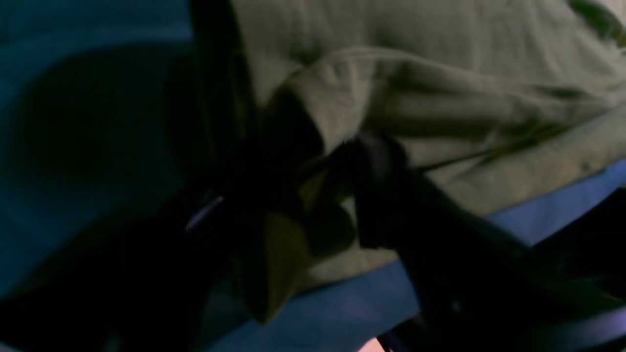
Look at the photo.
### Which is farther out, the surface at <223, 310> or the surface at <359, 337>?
the surface at <359, 337>

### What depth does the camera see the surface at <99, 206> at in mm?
~95 millimeters

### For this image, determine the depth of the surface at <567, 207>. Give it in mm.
~208 millimeters

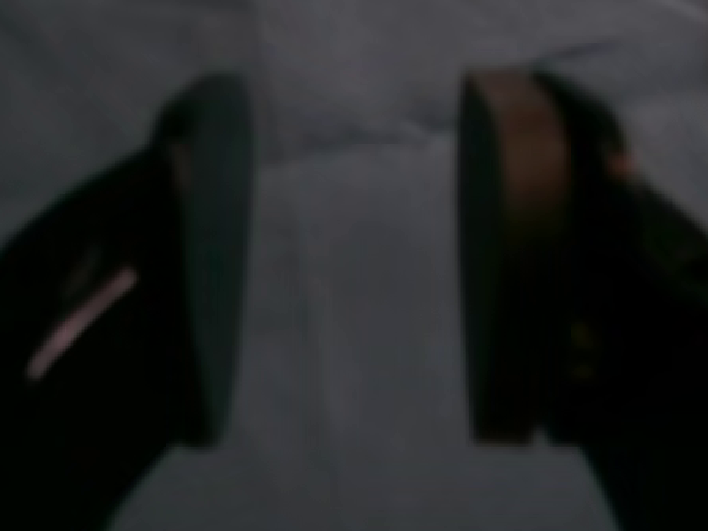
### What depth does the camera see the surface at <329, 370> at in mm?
~201 millimeters

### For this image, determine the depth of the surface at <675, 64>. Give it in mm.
~220 millimeters

